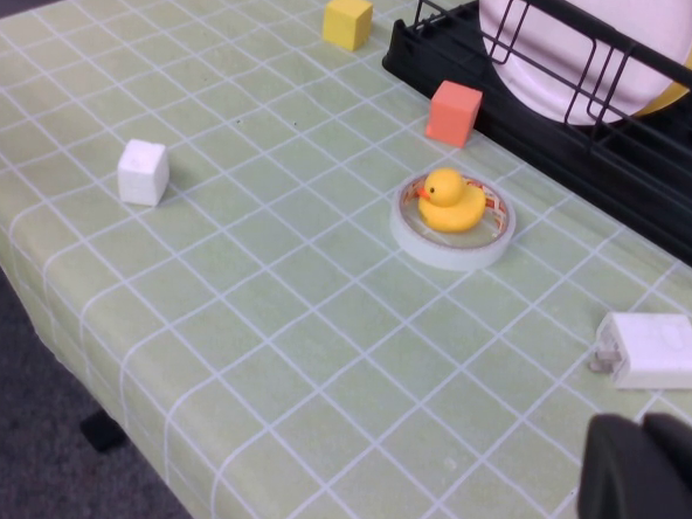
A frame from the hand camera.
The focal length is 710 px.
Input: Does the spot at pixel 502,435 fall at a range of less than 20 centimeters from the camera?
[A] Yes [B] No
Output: [B]
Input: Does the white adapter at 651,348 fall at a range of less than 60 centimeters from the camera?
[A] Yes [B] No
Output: [A]
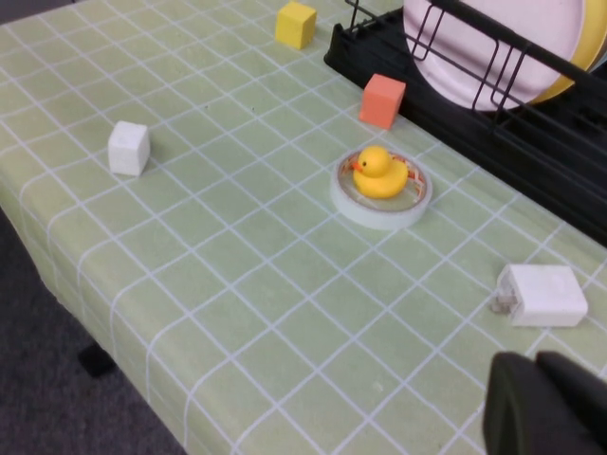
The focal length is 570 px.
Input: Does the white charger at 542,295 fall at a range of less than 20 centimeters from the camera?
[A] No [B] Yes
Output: [A]
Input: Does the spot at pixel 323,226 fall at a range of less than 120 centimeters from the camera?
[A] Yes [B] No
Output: [A]
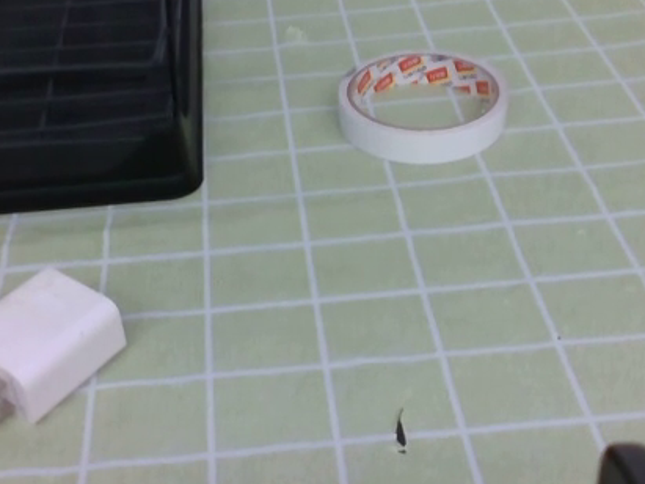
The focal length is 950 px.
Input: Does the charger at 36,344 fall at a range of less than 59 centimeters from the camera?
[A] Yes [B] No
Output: [A]
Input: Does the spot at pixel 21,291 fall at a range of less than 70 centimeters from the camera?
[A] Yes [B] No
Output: [A]
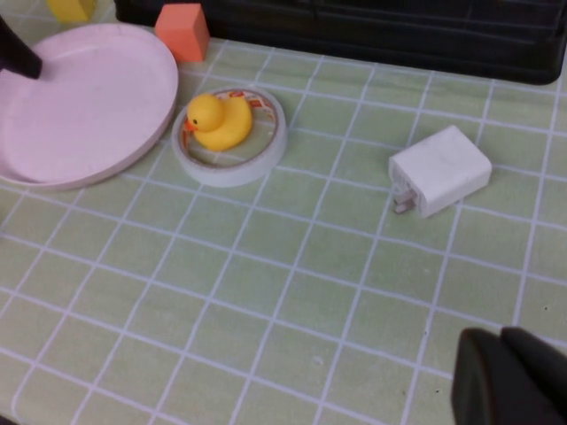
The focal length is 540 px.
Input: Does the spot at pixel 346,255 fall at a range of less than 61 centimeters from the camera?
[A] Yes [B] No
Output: [A]
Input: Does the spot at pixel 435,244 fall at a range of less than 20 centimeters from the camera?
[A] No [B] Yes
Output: [A]
